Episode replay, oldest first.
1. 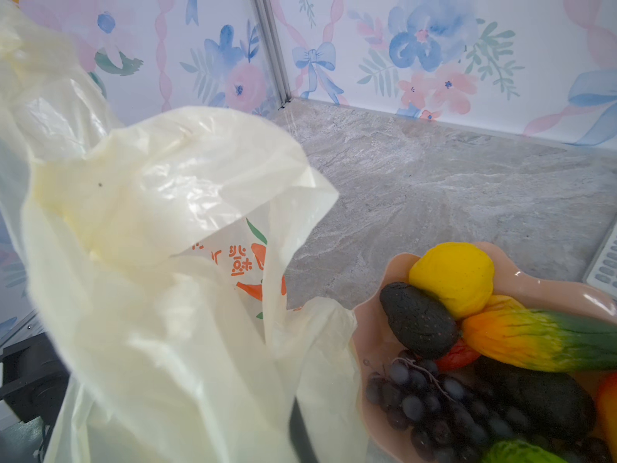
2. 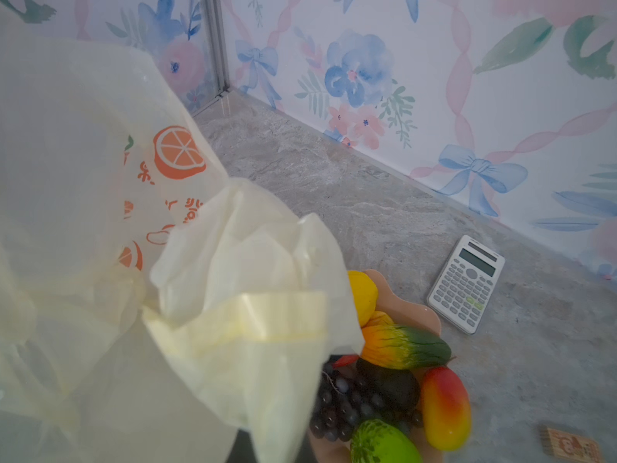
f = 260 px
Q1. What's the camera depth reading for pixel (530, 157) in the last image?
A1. Roughly 51.7cm

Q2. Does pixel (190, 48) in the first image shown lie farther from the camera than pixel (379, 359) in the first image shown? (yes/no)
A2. Yes

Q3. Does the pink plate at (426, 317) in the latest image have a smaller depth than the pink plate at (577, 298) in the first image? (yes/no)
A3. No

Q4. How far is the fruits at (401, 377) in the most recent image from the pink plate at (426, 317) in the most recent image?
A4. Roughly 9.2cm

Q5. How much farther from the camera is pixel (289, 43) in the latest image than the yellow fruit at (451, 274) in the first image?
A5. 31.1cm

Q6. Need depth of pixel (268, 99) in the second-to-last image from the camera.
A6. Roughly 79.6cm

